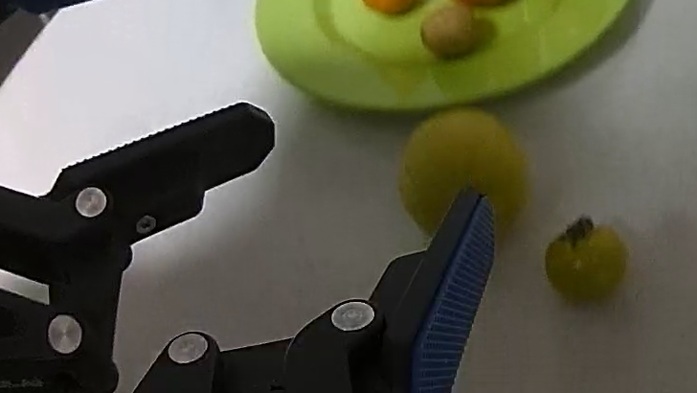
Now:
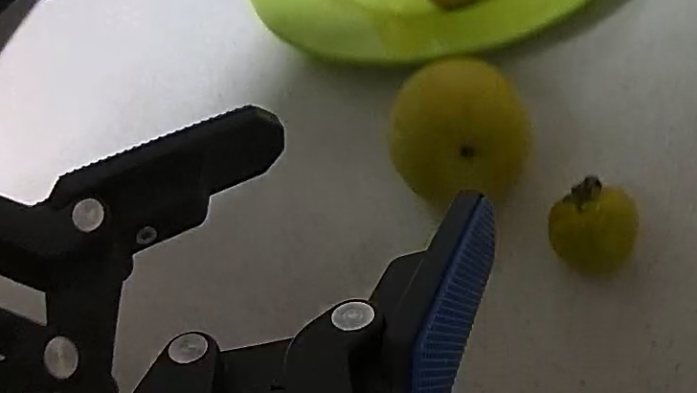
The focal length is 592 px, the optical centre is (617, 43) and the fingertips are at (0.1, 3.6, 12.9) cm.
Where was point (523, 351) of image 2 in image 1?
[521, 373]
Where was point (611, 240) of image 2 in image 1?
[602, 272]
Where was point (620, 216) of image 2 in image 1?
[611, 252]
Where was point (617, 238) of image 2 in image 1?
[608, 271]
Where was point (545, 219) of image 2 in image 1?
[541, 256]
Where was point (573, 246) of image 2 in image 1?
[567, 279]
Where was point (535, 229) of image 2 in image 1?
[532, 265]
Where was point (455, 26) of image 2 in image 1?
[455, 75]
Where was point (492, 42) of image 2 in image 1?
[491, 92]
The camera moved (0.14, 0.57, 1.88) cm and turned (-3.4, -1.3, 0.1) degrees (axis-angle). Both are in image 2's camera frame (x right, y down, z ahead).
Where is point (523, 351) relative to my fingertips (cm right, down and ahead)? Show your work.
Match in image 1: (521, 373)
Lens distortion: too large to triangulate
Depth by eye ≈ 16.7 cm
Right of the camera ≈ -3.0 cm
Down from the camera ≈ 9.7 cm
Offset = (right, down, depth) − fingertips = (-3.0, 9.7, 16.7) − (0.1, 3.6, 12.9) = (-3.1, 6.1, 3.8) cm
If I closed now, would that point be between the fingertips? no
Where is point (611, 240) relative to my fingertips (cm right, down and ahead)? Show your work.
Match in image 1: (602, 272)
Lens distortion: small
Corrected for the turn = (602, 272) rotated by (3.4, 1.3, -0.1) degrees = (616, 232)
Parallax in y = 232 − 240 = -8 px, too small to triangulate
Depth by eye ≈ 17.0 cm
Right of the camera ≈ -0.2 cm
Down from the camera ≈ 5.9 cm
Offset = (right, down, depth) − fingertips = (-0.2, 5.9, 17.0) − (0.1, 3.6, 12.9) = (-0.3, 2.3, 4.1) cm
If I closed now, would that point be between the fingertips? no
